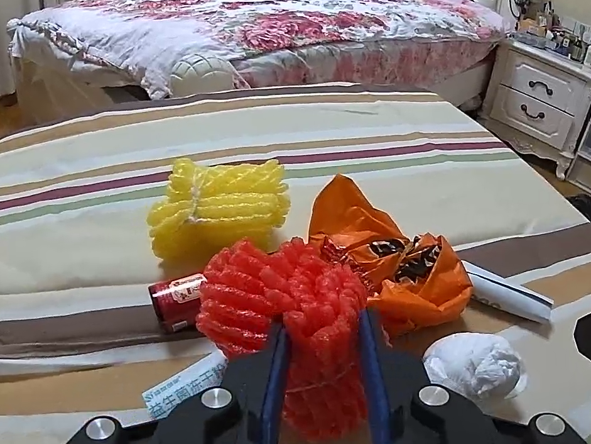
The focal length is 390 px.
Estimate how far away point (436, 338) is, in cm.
18.1
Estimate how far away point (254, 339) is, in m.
0.11
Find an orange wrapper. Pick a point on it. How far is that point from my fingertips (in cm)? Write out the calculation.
Where the fingertips would meet: at (322, 329), depth: about 13.1 cm
Orange wrapper: at (417, 281), depth: about 16.9 cm
Ahead = object depth - fingertip depth = 16.9 - 13.1 = 3.8 cm
Right of the fingertips: about 4.2 cm
Down from the fingertips: about -1.1 cm
Distance = sqrt(ahead^2 + right^2 + down^2) = sqrt(3.8^2 + 4.2^2 + (-1.1)^2) = 5.8 cm
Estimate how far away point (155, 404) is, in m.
0.13
